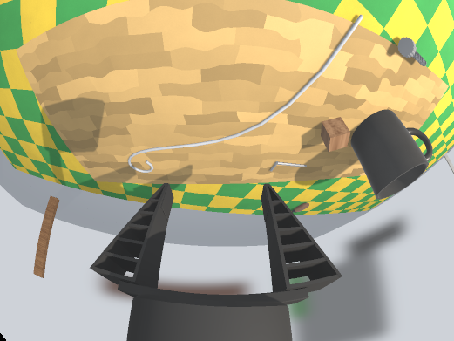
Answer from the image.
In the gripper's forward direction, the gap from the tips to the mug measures 2.1 cm.
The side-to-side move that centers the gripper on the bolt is 16.5 cm to the right.
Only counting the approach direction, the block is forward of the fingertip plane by 5.0 cm.
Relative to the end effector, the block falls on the right.
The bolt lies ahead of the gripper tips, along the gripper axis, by 3.2 cm.
